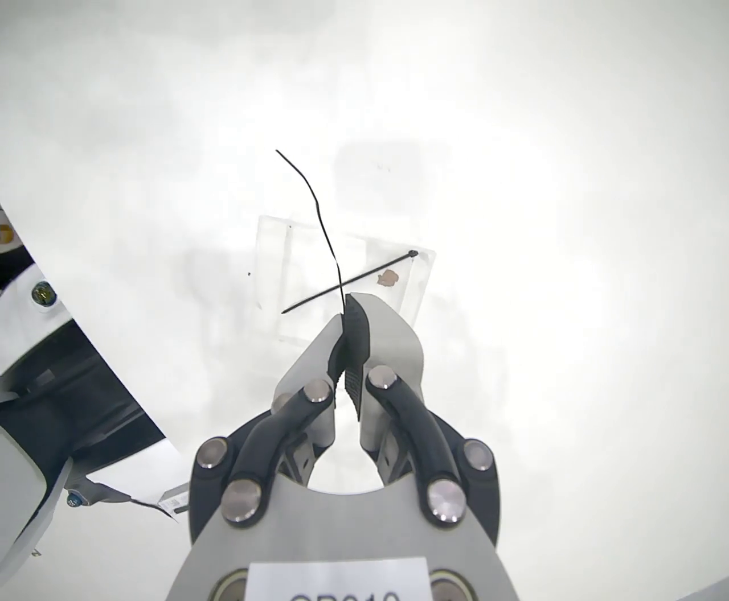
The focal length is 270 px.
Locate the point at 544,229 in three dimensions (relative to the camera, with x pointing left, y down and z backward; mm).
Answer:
(-127, -48, -169)

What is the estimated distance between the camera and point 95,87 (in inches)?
6.53

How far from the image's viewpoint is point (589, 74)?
0.140 m

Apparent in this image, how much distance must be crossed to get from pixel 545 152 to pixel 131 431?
863 millimetres

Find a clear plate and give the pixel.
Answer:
(273,250)

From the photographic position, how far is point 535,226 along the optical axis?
16.9 centimetres

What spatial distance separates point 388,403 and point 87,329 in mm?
274

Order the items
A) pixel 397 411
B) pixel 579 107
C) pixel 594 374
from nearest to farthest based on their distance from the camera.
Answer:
1. pixel 397 411
2. pixel 579 107
3. pixel 594 374

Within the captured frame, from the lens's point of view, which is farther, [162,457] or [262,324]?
[162,457]

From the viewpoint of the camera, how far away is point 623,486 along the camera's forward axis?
22.0 cm

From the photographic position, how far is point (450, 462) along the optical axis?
63mm

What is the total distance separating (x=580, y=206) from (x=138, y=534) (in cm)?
186.4

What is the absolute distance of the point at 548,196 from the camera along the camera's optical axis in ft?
0.535

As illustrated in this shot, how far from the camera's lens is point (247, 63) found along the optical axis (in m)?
0.157

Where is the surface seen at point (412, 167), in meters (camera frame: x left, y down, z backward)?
(-0.039, -0.085, -0.167)

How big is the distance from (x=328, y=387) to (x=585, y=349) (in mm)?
209

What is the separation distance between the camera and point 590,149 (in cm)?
15.2
